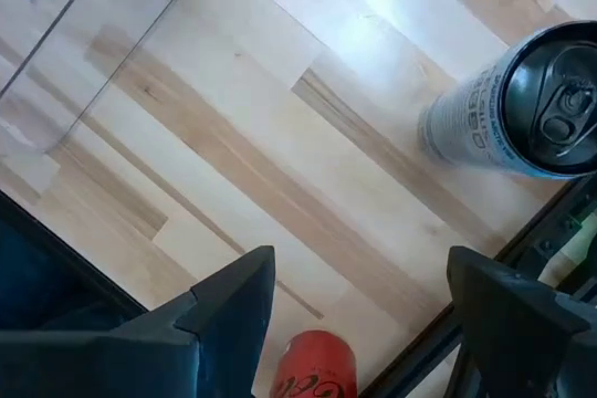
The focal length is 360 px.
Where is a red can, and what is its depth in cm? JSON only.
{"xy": [312, 363], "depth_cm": 25.9}
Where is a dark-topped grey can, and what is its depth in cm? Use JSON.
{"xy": [548, 102], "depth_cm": 12.8}
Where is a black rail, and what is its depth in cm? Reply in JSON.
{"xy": [533, 245], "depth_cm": 26.3}
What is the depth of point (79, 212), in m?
0.313
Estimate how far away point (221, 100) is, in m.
0.290
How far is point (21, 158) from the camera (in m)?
0.310
